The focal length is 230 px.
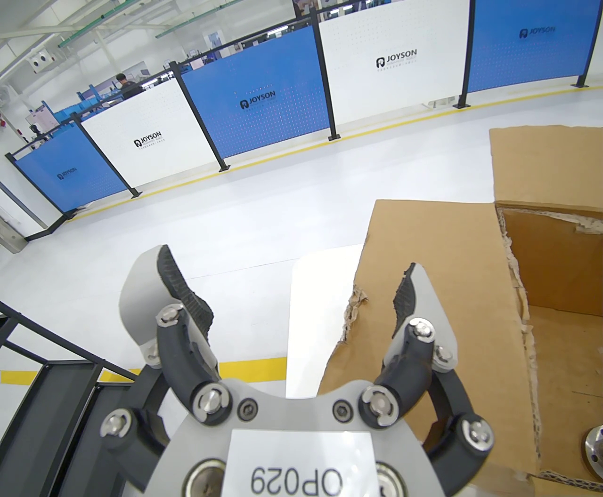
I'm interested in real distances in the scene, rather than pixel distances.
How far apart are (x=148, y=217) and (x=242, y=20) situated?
10.789 feet

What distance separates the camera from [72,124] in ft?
8.391

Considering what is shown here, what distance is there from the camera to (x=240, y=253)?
1.615m

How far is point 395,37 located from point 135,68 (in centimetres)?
399.0

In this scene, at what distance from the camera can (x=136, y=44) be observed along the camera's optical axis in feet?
10.889

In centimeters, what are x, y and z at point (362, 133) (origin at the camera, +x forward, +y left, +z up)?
(249.3, -78.5, 135.4)

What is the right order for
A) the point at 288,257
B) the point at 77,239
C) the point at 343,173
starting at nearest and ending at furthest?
the point at 288,257, the point at 343,173, the point at 77,239

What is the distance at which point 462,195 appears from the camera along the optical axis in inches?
54.79

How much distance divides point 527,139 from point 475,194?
1.461 metres

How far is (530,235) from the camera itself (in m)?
0.204

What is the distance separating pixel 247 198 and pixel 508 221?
2115 mm

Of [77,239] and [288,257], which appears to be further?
[77,239]

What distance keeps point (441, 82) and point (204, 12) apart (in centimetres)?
353.6

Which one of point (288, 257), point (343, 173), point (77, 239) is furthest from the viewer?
point (77, 239)

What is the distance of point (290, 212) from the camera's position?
1.808m

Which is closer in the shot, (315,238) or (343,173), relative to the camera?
(315,238)

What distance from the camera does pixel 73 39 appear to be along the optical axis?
10.480 ft

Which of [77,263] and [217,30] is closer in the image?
[77,263]

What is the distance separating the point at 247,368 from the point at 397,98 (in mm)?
2909

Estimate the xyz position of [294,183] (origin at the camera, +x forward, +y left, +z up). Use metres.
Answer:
(2.120, -0.015, 0.664)

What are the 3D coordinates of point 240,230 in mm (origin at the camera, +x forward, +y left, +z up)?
(1824, 425, 189)

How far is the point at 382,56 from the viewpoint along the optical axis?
209.6 centimetres

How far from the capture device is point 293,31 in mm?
1981
